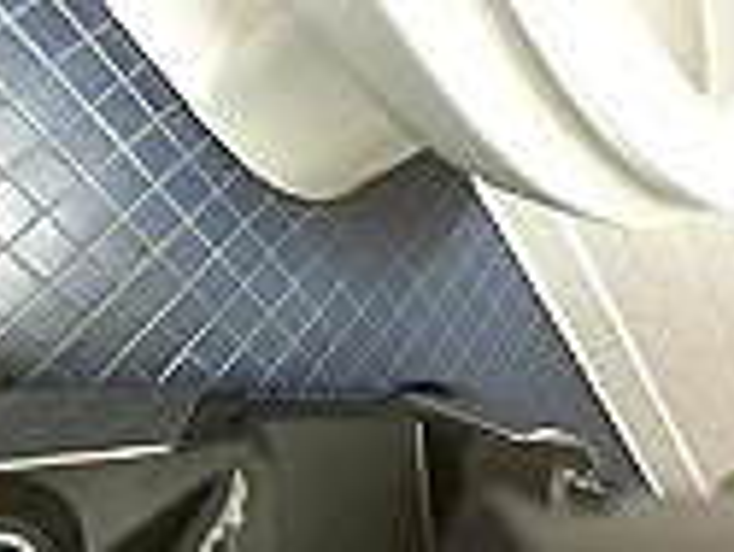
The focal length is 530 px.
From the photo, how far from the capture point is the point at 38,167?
516 millimetres

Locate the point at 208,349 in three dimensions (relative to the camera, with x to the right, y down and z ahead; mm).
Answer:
(-192, 89, 618)

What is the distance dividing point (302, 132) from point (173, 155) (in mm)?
160

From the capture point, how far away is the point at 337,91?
50.8 centimetres

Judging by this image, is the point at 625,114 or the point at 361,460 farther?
the point at 361,460

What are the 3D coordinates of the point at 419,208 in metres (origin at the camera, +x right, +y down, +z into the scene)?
(0.081, -0.107, 0.849)

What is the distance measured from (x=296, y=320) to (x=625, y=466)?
0.943 meters

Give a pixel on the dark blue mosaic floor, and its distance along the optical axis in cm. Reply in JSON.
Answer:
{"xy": [38, 220], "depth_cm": 51.2}

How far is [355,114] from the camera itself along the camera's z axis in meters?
0.530

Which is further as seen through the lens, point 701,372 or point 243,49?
point 701,372

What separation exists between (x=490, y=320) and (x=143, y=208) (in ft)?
2.025

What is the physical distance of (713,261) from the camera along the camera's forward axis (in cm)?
82.7

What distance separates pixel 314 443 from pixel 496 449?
183 mm

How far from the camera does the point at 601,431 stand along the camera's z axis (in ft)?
3.871

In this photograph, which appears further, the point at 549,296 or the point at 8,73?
the point at 549,296

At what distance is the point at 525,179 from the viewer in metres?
0.356

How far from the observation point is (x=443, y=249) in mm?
880

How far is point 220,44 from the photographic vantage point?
0.575 metres
